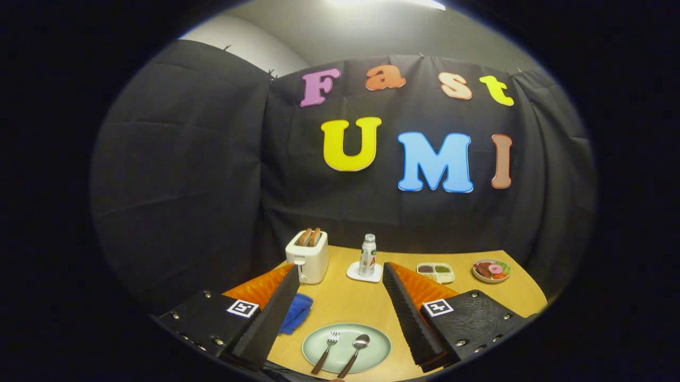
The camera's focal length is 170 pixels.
[request] When you look at this picture and think about how far things are from the camera, which would you say is nearer, the surface at (325,73) or the blue cloth at (296,312)?
[reply] blue cloth at (296,312)
[request] Give me the depth of the tabletop at (345,300). I need it in centimetres. Just the number.
[reply] 44.6
[request] Kindly provide the distance between the white coaster at (354,272) and the tabletop at (345,300). I need it in centimetres. Just the number.
[reply] 16.0
[request] how far behind the white toaster at (308,255), depth-wise, is the divided dish at (435,272), in centimetres? Just the number.
[reply] 7.3
[request] What's the z-distance of the white coaster at (354,272) from the camera, in centimetres? Just the number.
[reply] 59.8
